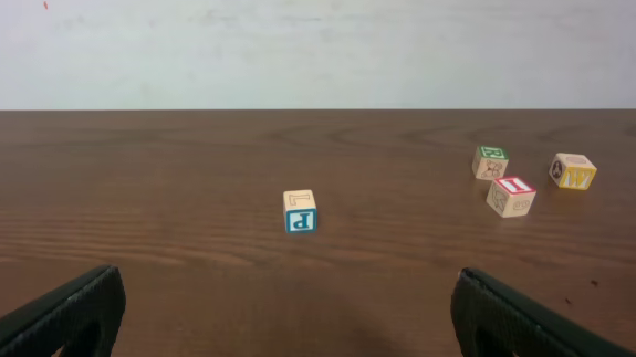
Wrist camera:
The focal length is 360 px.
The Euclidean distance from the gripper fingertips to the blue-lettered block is 25 centimetres.
